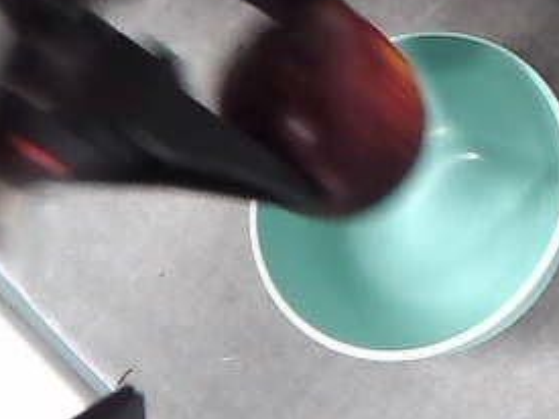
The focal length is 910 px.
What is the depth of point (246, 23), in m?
0.438
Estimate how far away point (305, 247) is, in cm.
35.2
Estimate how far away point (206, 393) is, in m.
0.378
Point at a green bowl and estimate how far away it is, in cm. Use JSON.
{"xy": [431, 271], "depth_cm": 35.7}
